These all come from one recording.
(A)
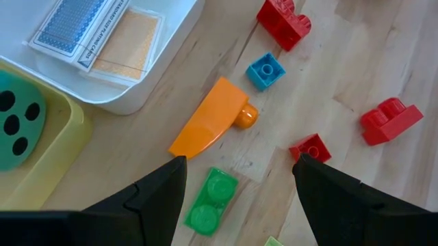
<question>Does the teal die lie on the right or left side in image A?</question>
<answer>Left.</answer>
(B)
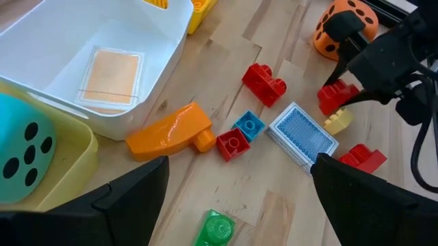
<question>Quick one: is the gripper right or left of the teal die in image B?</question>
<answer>Right.</answer>
